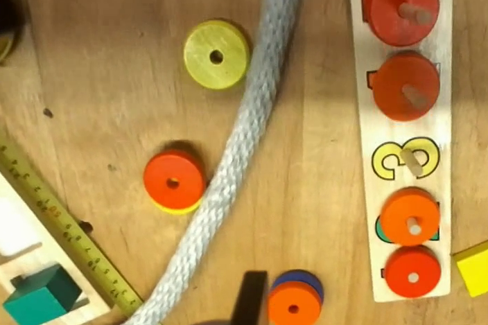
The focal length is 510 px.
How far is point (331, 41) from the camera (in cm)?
28.9
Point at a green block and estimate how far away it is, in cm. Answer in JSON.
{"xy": [41, 300], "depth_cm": 32.5}
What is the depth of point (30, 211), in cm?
31.9
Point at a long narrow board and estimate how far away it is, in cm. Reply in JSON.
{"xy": [423, 135], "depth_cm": 30.2}
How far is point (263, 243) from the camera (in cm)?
34.7
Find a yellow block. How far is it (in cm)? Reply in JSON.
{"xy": [479, 263], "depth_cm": 34.5}
